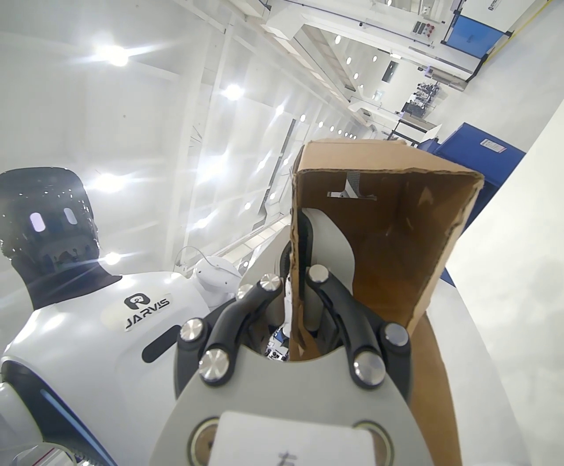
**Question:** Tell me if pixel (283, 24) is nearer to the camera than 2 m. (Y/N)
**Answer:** N

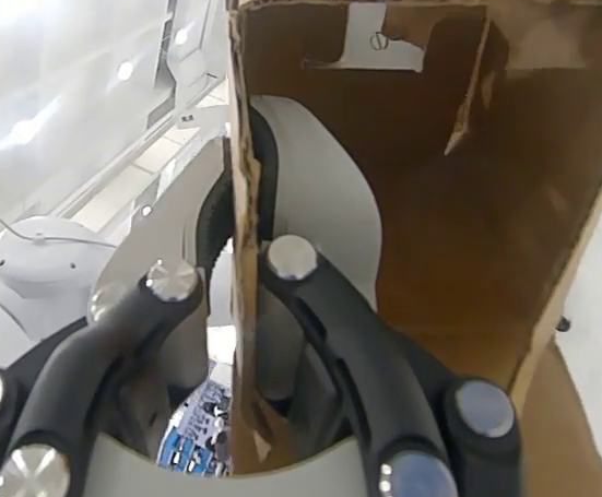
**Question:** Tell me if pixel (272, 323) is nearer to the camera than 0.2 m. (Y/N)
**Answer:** Y

